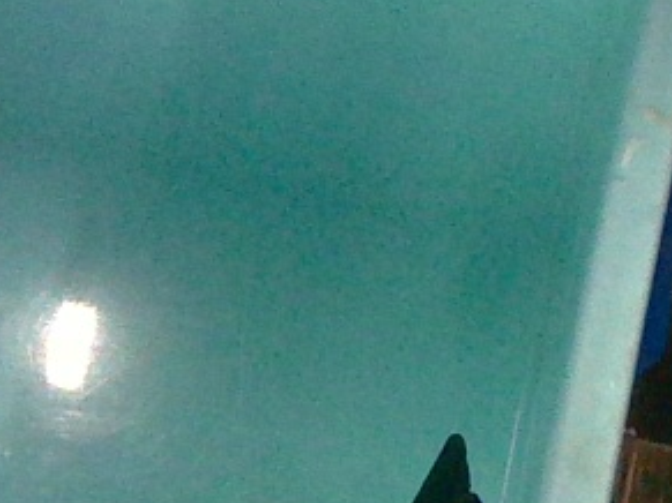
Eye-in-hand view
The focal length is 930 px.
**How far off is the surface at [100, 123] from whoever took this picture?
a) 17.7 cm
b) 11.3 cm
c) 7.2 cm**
a

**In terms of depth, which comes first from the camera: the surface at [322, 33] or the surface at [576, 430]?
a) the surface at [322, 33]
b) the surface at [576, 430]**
b

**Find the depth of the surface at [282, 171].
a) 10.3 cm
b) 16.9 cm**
b

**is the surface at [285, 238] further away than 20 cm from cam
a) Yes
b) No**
b

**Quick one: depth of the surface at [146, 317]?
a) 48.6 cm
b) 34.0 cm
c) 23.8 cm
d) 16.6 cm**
d

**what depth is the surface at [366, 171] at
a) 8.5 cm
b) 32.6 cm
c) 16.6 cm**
c

